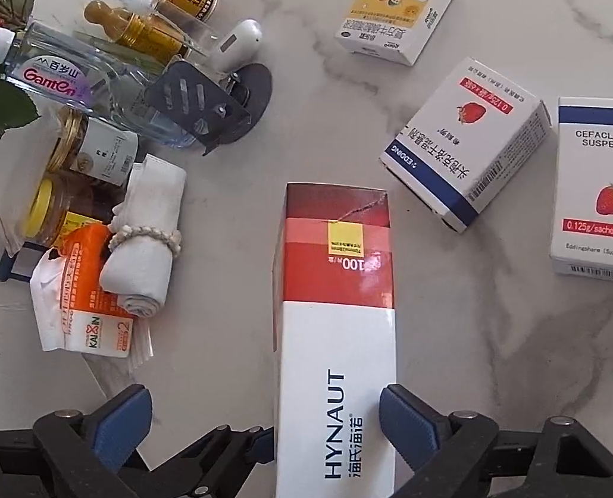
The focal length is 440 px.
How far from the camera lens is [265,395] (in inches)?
11.79

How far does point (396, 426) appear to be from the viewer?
0.378 feet

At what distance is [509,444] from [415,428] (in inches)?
1.07

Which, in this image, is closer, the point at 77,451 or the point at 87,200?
the point at 77,451

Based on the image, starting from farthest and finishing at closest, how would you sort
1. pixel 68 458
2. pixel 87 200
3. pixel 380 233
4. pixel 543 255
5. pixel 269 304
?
1. pixel 87 200
2. pixel 269 304
3. pixel 543 255
4. pixel 380 233
5. pixel 68 458

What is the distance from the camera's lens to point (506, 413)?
0.652 feet

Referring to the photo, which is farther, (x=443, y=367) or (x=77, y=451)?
(x=443, y=367)

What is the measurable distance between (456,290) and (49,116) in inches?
16.69

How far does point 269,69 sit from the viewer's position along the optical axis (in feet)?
1.279

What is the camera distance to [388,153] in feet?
0.824

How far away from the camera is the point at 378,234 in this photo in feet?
0.492

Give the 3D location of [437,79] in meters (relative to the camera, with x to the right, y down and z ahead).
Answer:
(0.089, -0.114, 0.275)

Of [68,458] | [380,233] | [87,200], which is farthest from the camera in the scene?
[87,200]

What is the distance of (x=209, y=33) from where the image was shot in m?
0.429

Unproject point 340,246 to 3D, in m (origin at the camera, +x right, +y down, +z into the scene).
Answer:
(0.011, -0.001, 0.147)

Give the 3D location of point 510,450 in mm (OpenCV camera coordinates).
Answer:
(44, 41, 80)

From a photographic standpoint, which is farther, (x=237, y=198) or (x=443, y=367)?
(x=237, y=198)

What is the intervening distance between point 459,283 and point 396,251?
4.6 cm

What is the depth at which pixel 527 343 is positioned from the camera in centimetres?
20.2

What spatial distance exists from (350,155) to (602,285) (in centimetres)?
18.6

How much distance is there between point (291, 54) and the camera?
1.231 ft

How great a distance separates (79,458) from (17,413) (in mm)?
672
